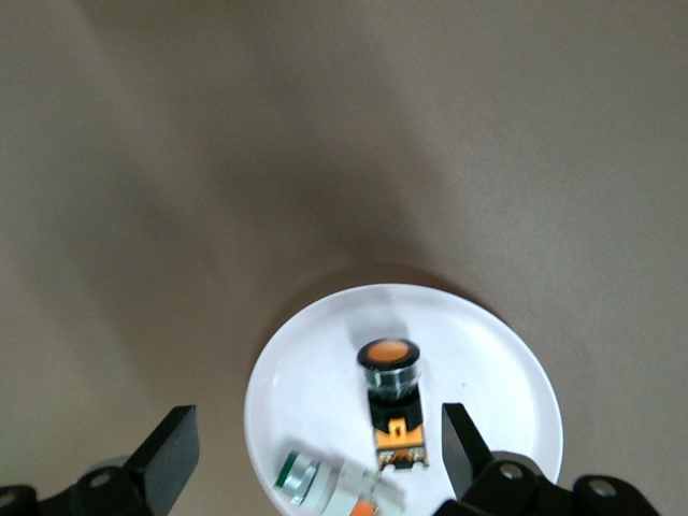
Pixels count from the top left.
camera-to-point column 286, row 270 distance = 0.256m
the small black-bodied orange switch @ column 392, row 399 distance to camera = 0.221m
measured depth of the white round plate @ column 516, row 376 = 0.235m
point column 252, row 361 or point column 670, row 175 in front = point column 670, row 175
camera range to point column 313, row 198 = 0.246m
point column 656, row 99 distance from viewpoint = 0.207m
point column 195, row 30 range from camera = 0.242m
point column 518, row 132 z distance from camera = 0.221m
